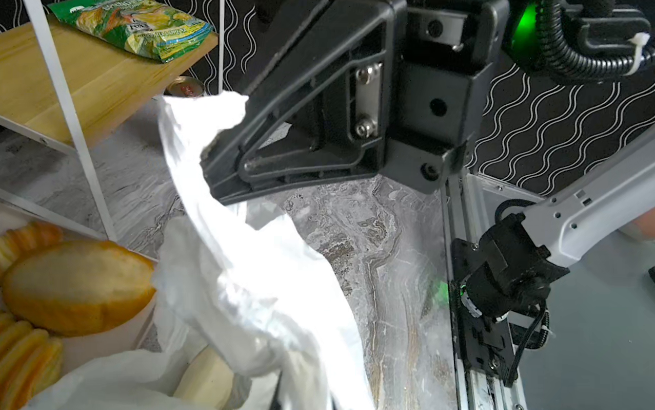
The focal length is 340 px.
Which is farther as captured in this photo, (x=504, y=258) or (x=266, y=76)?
(x=504, y=258)

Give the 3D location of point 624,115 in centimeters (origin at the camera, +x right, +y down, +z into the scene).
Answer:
(50.0, -14.3, 61.0)

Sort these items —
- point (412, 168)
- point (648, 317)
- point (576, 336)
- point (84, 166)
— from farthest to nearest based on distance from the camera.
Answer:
1. point (648, 317)
2. point (576, 336)
3. point (84, 166)
4. point (412, 168)

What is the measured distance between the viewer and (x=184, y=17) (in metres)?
0.470

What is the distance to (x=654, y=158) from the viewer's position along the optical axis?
344 mm

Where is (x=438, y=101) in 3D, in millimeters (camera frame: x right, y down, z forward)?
(41, -37, 130)

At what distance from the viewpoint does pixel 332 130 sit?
14.1 cm

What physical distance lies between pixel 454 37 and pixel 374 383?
1.294 feet

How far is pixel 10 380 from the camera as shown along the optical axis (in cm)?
29.7

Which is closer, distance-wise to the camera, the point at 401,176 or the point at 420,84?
the point at 420,84

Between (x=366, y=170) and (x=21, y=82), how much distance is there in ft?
1.346

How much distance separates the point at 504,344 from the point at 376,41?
489mm

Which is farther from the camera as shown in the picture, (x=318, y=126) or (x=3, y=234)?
(x=3, y=234)

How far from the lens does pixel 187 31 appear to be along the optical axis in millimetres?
455

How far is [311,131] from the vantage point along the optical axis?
0.148 metres

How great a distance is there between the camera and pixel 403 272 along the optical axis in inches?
21.21

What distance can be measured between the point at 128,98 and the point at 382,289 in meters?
0.402

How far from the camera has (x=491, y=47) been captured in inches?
4.54

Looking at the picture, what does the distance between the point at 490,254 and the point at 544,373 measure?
18.4 cm

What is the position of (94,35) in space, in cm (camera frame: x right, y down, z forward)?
(-30.1, -20.4, 41.4)

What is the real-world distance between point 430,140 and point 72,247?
0.388 meters

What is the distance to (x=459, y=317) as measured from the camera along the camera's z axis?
511mm

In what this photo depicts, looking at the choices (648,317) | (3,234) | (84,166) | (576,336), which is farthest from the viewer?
(648,317)
